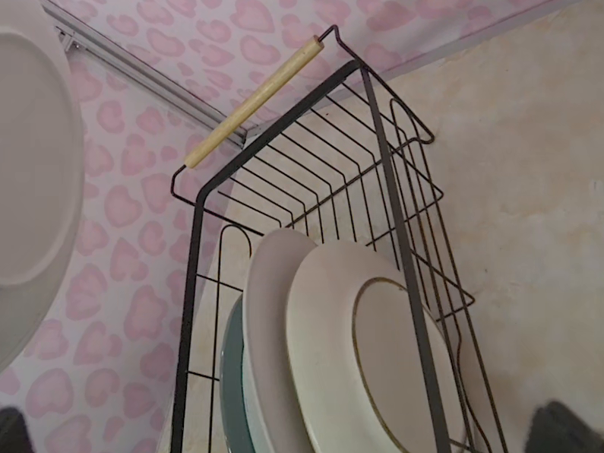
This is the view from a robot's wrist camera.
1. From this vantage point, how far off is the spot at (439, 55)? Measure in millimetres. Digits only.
686
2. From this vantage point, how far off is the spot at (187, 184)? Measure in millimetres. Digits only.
1010
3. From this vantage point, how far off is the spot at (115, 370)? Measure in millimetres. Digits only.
899
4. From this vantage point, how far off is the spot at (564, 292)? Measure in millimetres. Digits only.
469
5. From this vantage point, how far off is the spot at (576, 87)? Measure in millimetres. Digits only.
521
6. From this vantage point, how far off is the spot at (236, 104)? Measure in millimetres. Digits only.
991
